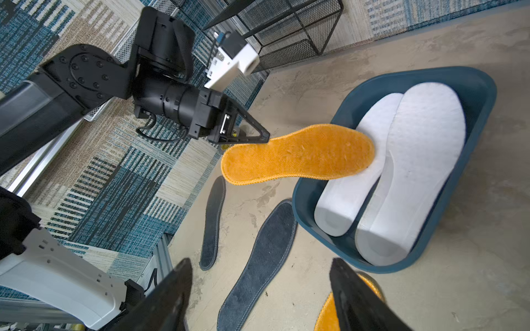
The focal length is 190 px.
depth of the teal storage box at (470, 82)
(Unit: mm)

211 mm.

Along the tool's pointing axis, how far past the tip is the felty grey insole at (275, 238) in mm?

195 mm.

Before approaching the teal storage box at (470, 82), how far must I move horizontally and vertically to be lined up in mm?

Right 235 mm, then up 72 mm.

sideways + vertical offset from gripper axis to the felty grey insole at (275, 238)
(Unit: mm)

Right 23 mm, then down 187 mm.

